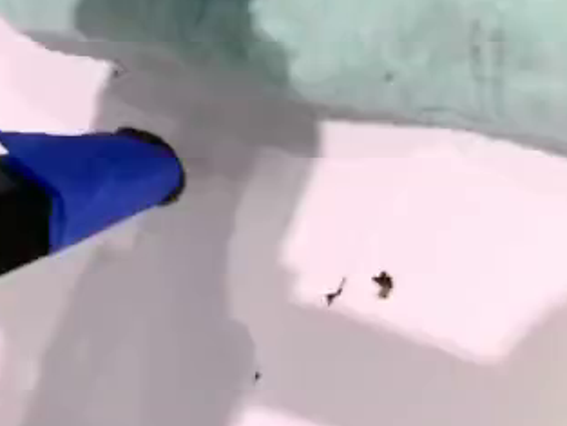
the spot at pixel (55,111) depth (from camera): 151 mm
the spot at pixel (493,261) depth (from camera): 105 mm
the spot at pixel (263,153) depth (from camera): 125 mm
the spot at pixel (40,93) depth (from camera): 154 mm
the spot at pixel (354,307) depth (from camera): 115 mm
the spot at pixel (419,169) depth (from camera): 111 mm
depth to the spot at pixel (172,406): 132 mm
